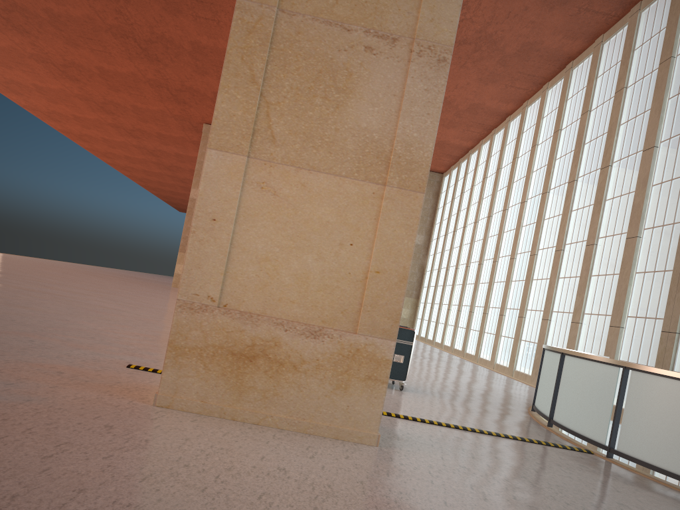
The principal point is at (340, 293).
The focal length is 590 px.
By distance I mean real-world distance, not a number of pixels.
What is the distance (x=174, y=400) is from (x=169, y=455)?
2045 mm

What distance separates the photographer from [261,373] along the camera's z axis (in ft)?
26.0

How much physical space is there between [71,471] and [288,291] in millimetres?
3749

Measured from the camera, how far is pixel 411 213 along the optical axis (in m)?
8.06

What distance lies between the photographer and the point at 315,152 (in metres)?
8.02

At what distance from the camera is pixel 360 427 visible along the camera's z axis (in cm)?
801

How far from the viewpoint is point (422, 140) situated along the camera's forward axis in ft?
26.5

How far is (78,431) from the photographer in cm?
606

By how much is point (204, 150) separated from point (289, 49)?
184 feet

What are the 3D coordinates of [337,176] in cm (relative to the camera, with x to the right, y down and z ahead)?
(-4, -160, 803)

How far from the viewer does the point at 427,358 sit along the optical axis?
28173mm

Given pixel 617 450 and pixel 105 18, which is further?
pixel 105 18

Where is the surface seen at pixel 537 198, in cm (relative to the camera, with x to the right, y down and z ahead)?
(1141, -550, 3393)

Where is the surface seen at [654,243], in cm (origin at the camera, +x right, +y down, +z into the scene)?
(1143, -182, 2136)

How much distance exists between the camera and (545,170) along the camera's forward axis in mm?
33567

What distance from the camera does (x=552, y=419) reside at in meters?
12.9

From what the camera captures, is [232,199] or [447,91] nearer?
[232,199]

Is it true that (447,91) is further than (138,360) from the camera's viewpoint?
Yes

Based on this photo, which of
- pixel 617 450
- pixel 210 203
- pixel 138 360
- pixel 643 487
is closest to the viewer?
pixel 210 203

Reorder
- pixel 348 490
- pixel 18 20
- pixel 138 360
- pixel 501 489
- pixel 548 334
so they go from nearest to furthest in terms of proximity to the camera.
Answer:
1. pixel 348 490
2. pixel 501 489
3. pixel 138 360
4. pixel 548 334
5. pixel 18 20

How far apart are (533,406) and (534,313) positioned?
1708 centimetres

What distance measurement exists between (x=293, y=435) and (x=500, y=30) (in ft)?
95.5

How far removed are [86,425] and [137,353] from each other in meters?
5.88
